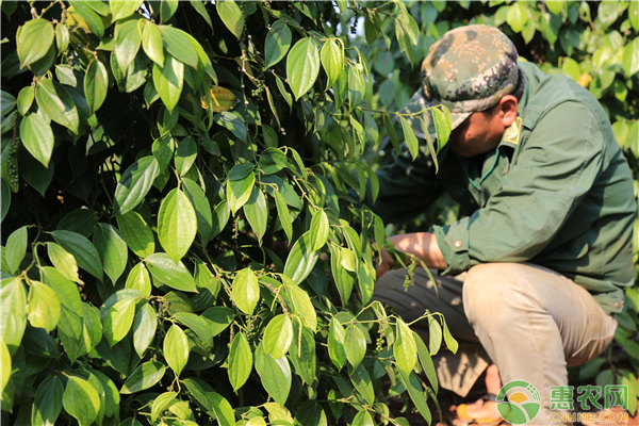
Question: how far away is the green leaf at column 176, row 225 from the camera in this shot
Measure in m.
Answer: 1.33 m

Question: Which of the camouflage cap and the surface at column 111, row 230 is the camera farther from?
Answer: the camouflage cap

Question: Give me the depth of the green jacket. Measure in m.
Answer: 1.87 m

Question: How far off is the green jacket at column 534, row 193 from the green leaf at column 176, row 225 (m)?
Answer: 0.86 m

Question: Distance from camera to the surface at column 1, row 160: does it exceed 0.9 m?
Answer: yes

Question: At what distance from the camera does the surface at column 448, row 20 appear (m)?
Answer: 2.54 m

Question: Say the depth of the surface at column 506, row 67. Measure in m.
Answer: 1.93 m

